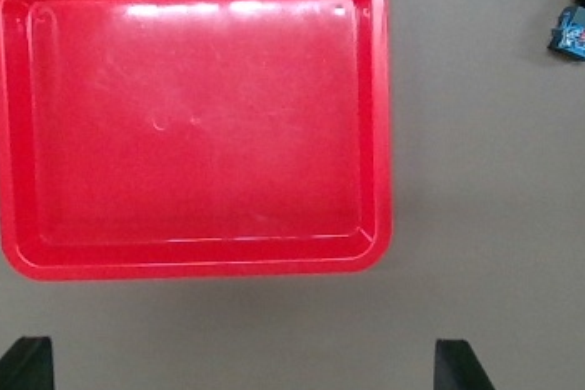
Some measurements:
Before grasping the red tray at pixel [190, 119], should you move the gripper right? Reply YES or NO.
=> NO.
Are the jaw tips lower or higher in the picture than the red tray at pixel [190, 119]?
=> In the picture, the jaw tips appear lower than the red tray at pixel [190, 119].
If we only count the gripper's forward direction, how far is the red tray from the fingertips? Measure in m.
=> About 0.407 meters, forward only.
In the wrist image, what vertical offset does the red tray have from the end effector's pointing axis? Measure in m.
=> Target offset 0.018 meters up.
